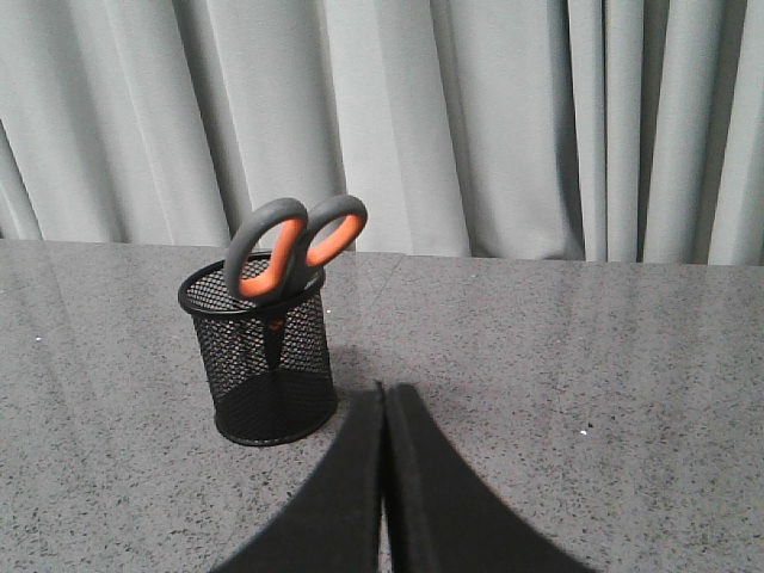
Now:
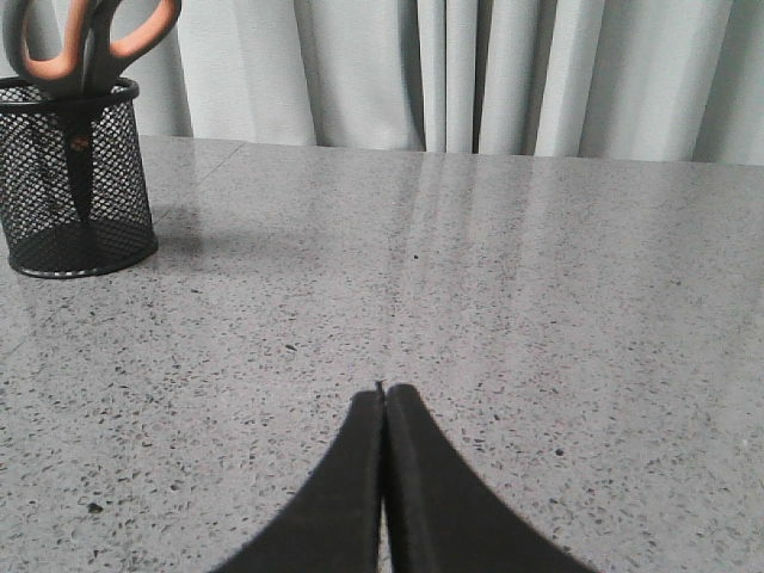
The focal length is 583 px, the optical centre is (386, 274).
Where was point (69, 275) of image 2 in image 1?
[266, 443]
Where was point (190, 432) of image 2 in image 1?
out of view
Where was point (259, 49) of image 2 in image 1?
[417, 172]
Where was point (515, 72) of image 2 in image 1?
[684, 177]
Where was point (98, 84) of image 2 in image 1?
[294, 287]
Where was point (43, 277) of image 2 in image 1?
[245, 444]
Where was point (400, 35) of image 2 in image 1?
[556, 148]
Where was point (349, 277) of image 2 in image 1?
[522, 452]
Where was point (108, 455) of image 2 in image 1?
out of view
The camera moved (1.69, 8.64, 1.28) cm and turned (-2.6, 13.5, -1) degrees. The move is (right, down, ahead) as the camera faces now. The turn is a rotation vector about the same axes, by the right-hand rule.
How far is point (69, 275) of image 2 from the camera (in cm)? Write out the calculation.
Same point in image 1: (266, 443)
Lens distortion: small
Corrected for the turn = (266, 443) rotated by (2.6, -13.5, 1) degrees = (112, 424)
Shift in y = 424 − 275 = 149 px
Pixels from centre = 424 − 274 = 150 px
Depth = (focal length × move down − pixels from centre × move ahead) / shift = (583 × 8.64 − 150 × 1.28) / 149 = (5037.12 − 192) / 149 = 4845.12 / 149 = 32.5 cm
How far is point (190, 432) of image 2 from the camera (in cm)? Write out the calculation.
Same point in image 1: out of view, so can't triangulate
Estimated depth ≈ 22.4 cm
